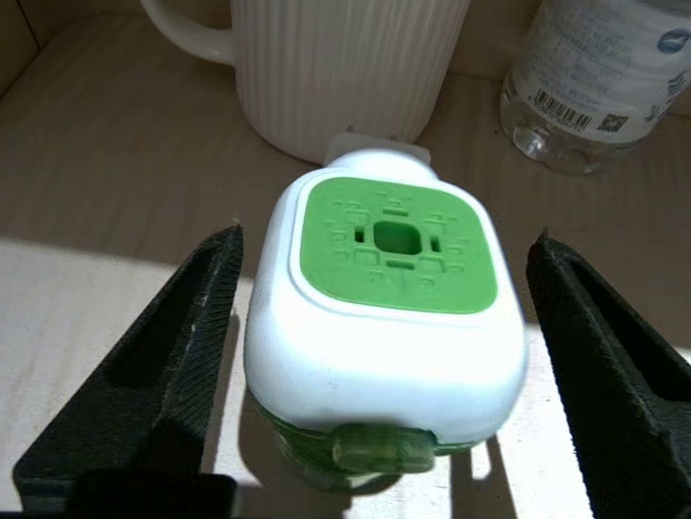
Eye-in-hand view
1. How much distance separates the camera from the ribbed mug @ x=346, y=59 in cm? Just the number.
17.2
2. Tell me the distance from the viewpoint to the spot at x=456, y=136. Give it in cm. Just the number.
23.6
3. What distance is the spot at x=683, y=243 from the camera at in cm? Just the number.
21.3
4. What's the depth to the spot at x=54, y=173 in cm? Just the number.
19.2
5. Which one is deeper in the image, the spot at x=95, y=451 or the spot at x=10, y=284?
spot at x=10, y=284
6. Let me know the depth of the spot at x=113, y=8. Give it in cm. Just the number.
24.6
